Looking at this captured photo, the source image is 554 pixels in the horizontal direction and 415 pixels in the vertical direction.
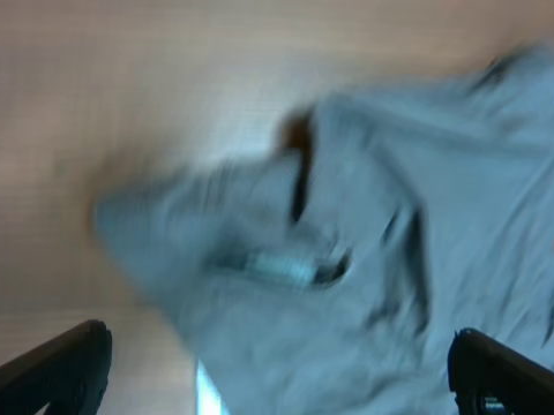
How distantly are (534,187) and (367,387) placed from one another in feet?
0.854

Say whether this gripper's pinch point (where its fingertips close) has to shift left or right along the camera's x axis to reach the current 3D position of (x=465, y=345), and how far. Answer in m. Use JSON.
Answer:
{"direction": "right", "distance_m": 0.044}

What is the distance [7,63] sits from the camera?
0.898 feet

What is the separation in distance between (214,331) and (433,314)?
205 mm

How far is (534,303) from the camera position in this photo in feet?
1.278

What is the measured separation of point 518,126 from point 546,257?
0.143m

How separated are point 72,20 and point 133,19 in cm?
4.4

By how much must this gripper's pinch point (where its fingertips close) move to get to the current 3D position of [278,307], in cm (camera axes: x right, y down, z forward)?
(0.1, 5.0, 22.2)

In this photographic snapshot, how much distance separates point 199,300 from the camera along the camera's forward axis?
0.312 m

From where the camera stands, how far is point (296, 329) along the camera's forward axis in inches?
12.72

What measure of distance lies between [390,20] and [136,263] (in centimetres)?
30.9

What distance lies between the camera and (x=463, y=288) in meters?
0.358

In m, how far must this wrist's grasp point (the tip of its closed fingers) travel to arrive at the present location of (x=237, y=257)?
0.220

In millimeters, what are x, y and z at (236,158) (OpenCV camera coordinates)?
(-34, -41, 315)

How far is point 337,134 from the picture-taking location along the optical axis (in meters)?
0.326

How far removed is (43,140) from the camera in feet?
0.923

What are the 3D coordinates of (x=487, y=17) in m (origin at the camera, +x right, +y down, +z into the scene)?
(0.208, -0.187, 0.363)

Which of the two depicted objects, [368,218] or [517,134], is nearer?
[368,218]

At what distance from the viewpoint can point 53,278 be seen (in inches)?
11.33

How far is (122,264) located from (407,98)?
284 mm

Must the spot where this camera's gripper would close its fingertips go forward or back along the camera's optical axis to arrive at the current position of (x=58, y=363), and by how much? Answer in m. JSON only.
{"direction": "back", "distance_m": 0.021}

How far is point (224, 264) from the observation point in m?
0.313

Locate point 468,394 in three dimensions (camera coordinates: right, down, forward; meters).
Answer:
(0.045, 0.044, 0.086)

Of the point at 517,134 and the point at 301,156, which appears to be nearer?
the point at 301,156
